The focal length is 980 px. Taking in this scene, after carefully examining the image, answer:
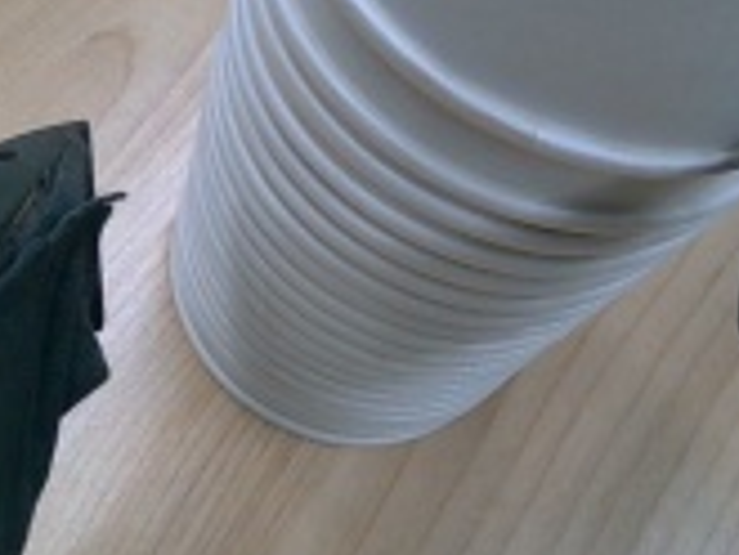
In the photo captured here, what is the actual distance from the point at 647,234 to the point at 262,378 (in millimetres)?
84

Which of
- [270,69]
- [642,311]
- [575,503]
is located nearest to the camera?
[270,69]

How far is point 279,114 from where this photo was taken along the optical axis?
4.58 inches

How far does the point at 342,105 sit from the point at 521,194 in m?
0.022

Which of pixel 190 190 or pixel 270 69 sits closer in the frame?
pixel 270 69

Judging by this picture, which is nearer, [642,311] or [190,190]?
[190,190]

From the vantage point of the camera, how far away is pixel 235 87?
0.122 metres

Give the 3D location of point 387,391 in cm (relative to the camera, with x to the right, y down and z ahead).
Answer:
(0.3, 1.8, 15.9)

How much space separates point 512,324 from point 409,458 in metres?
0.063

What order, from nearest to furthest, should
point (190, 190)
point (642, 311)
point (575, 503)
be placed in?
point (190, 190) < point (575, 503) < point (642, 311)

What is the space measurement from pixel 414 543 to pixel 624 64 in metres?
0.114

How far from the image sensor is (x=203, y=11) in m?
0.216

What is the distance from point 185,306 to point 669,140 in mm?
107

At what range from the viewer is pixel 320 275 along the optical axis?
13.3cm

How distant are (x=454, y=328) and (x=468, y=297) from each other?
11mm

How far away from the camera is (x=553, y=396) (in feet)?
0.664

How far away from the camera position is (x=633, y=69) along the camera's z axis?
94 mm

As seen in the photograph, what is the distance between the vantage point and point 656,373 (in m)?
0.211

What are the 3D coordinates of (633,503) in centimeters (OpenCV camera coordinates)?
(5.2, 4.4, 19.8)

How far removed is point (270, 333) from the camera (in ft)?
0.511

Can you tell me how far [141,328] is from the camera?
0.183 m

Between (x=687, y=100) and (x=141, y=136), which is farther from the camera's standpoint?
(x=141, y=136)

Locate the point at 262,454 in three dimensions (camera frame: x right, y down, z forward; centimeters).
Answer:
(-2.0, 3.2, 18.1)
